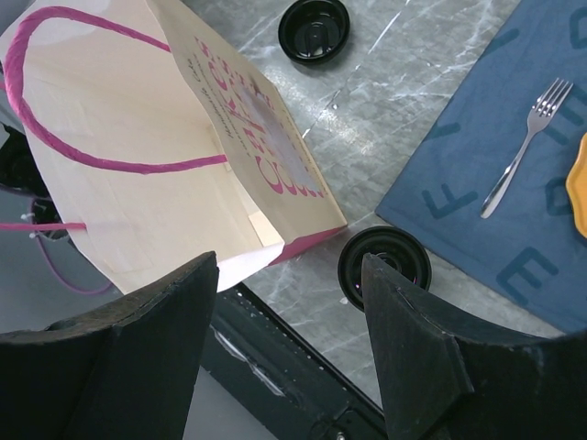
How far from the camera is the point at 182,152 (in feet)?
1.343

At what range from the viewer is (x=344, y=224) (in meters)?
0.430

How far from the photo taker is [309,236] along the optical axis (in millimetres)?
258

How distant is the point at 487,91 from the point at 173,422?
0.443 metres

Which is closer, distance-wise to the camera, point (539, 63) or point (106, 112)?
point (106, 112)

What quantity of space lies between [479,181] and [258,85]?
27.1cm

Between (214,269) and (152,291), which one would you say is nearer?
(152,291)

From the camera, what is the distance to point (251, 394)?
47.6cm

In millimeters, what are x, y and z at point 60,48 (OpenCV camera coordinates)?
(-178, -126, 263)

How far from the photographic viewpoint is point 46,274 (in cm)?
55.6

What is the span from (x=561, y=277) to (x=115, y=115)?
0.486m

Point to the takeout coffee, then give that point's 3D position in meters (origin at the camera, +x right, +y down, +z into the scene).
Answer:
(404, 254), at (0.097, 0.034, 0.336)

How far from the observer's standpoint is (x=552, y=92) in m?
0.393

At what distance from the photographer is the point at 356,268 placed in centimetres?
34.6

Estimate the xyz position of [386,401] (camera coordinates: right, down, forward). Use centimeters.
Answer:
(2.5, 5.4, 10.5)

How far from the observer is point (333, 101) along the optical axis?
457mm

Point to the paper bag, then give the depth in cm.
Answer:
(138, 211), 29.3 cm

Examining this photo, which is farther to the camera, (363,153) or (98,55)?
(363,153)

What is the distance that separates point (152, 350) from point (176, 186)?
298mm
